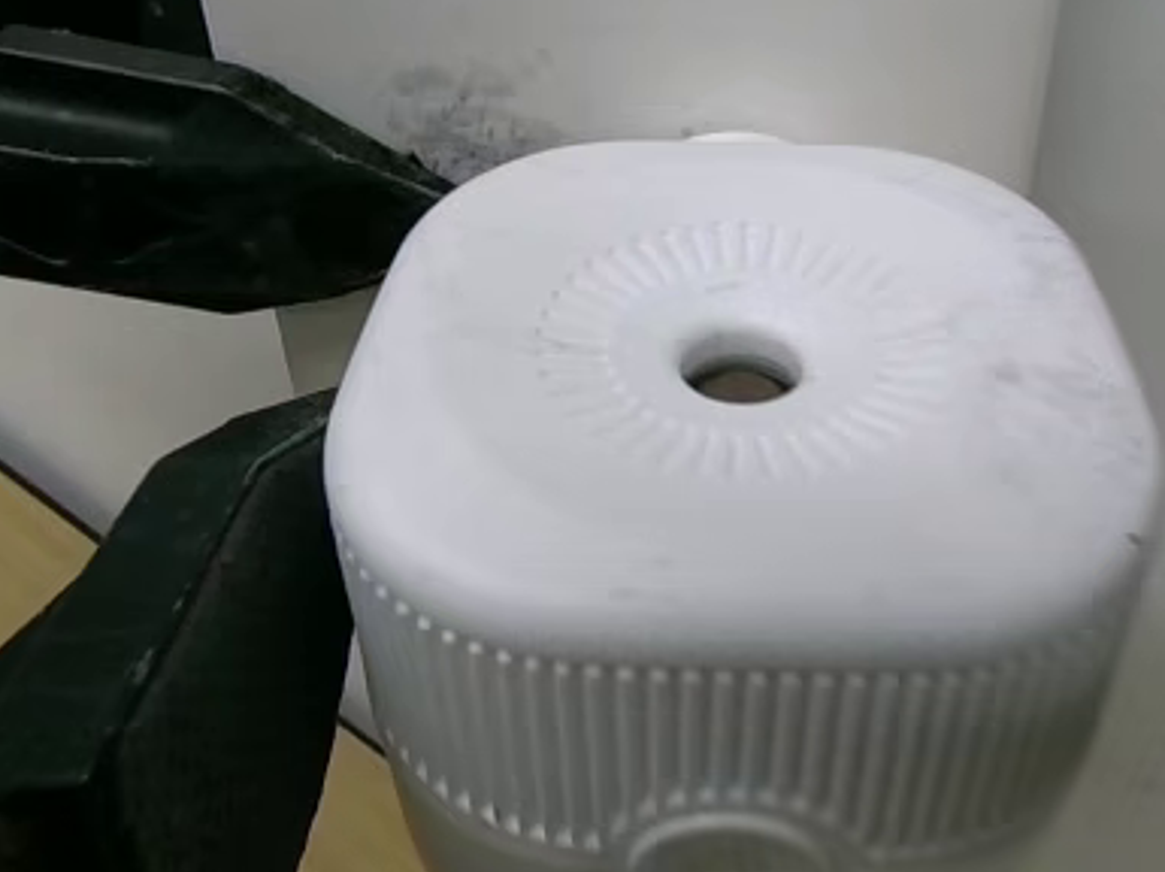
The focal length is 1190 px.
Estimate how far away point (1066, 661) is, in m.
0.068
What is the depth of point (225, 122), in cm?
11.5
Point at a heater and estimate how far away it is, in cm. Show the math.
Pixel: (745, 470)
Edges: (343, 576), (1145, 576)
Size in pixels = 1145 − 343 = 802 px
True size ≈ 4.8 cm
Distance = focal length × true size / size in pixels = 1190 × 4.8 / 802 = 7.1 cm
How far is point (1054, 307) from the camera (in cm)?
8.5
